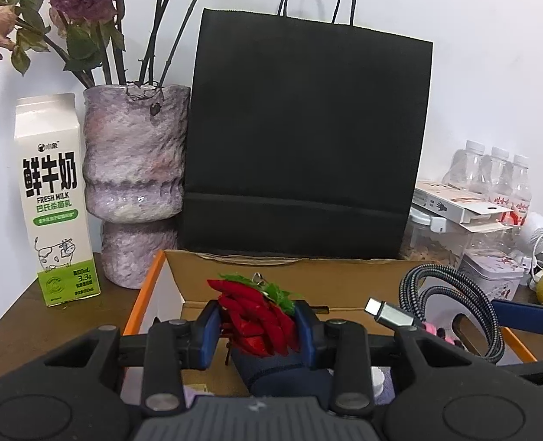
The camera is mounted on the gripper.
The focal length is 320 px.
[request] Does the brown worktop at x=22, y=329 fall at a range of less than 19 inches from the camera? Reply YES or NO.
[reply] YES
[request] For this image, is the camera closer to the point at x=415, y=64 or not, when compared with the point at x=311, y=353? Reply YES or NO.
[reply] NO
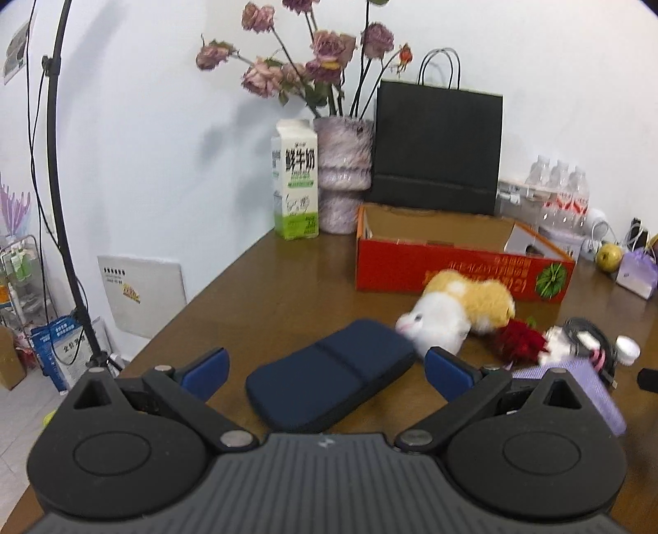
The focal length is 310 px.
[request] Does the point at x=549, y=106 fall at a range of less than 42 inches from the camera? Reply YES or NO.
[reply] YES
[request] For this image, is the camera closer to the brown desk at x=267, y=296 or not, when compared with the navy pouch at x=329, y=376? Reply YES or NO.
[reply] NO
